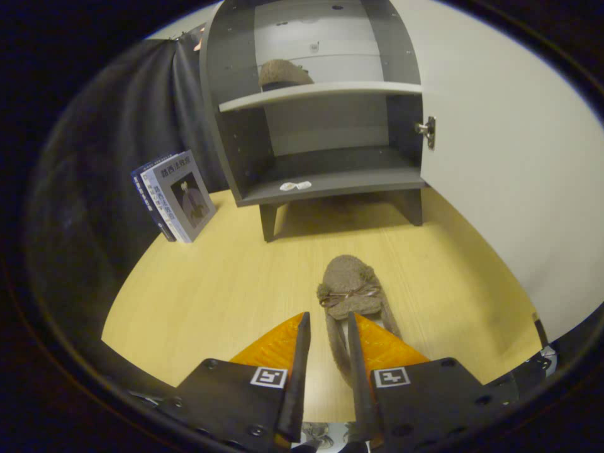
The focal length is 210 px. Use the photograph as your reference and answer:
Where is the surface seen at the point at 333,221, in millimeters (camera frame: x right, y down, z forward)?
(71, -13, 468)

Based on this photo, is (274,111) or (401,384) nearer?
(401,384)

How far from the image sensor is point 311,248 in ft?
1.356

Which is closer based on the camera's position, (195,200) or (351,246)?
(351,246)

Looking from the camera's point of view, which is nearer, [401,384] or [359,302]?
[401,384]

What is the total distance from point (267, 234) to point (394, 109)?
486mm

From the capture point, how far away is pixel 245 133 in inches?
14.63

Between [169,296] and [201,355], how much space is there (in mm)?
182

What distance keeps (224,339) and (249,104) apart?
433 mm

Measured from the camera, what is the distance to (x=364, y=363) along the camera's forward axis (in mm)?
72

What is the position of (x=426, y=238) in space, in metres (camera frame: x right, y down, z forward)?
(0.253, 0.026, 0.368)

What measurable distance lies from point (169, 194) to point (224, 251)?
0.218m

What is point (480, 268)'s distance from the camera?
271 millimetres

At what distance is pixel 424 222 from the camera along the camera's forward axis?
15.97 inches

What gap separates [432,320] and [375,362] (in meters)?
0.240

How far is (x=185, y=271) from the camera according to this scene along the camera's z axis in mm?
423

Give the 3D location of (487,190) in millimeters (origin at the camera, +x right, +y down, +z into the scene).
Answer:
(201, -50, 156)

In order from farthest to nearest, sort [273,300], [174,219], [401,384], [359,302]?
[174,219] > [273,300] > [359,302] > [401,384]

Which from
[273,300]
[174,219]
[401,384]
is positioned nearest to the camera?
[401,384]

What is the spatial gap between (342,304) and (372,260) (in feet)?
0.548

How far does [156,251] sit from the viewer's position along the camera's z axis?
1.679ft

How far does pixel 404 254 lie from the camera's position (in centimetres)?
34.7

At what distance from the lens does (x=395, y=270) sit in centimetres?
32.4
